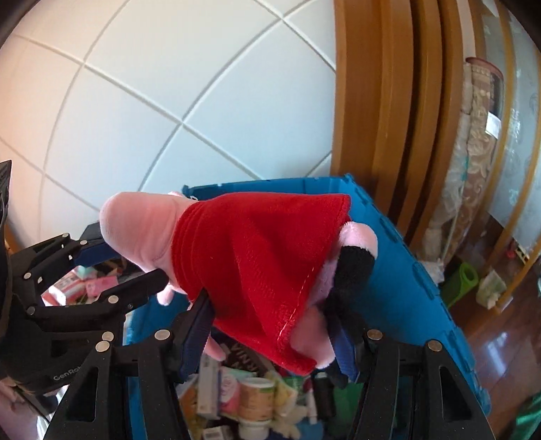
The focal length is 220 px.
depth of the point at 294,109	577mm
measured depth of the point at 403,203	667mm
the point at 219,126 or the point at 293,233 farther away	the point at 219,126
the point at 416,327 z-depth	233mm
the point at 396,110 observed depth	466mm
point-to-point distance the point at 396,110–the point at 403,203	336mm
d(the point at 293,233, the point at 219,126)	568mm
